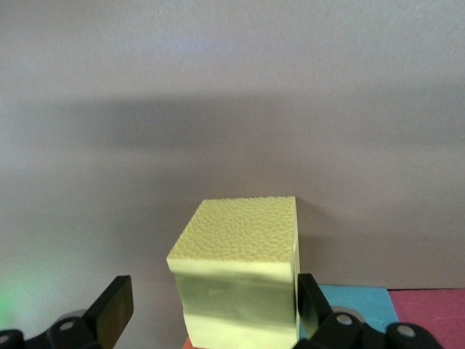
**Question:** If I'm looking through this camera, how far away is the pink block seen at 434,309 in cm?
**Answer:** Close to 16.8 centimeters.

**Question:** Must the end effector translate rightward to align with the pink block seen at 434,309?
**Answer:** yes

